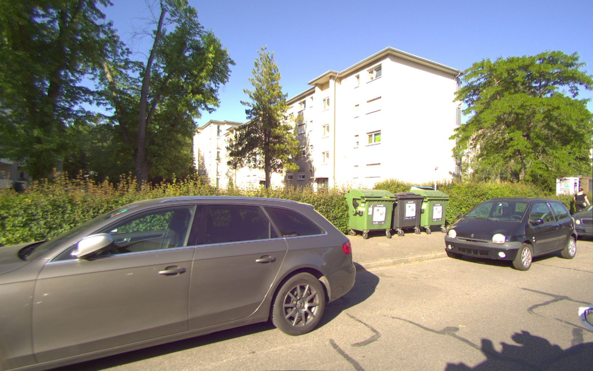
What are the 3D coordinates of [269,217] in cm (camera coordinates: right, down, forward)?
(-31, 30, 326)

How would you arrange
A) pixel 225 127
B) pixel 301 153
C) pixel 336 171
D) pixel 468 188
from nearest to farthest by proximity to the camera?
pixel 468 188 → pixel 336 171 → pixel 301 153 → pixel 225 127

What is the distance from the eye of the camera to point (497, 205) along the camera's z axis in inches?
278

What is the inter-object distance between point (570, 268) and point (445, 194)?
4.85 m

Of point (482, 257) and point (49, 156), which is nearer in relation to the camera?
point (482, 257)

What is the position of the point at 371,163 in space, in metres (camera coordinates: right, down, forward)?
(6.23, -1.97, 26.05)

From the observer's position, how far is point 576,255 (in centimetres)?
743

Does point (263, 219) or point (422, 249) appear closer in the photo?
point (263, 219)

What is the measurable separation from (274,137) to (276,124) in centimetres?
126

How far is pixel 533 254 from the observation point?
750cm

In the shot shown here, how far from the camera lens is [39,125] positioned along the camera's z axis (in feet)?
46.9

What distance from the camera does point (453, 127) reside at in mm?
25819

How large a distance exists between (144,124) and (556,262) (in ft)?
68.7

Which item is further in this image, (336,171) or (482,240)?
(336,171)

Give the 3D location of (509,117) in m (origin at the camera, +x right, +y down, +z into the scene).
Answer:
(15.45, -4.97, 22.31)

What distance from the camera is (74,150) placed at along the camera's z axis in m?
14.0

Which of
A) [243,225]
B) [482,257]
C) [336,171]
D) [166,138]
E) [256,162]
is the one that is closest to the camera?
[243,225]

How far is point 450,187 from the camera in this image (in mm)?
13291

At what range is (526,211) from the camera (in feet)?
21.6

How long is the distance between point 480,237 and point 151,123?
67.2 feet

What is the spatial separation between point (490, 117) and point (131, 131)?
2313 centimetres

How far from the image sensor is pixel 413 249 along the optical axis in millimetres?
7373

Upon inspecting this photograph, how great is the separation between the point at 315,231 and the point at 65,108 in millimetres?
17098
